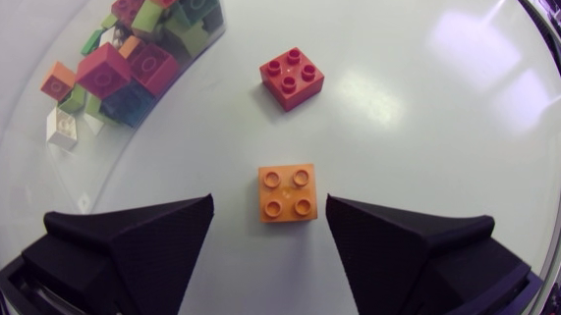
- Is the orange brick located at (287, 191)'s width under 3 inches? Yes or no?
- yes
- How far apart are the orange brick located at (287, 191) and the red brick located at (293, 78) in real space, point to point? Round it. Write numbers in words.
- three inches
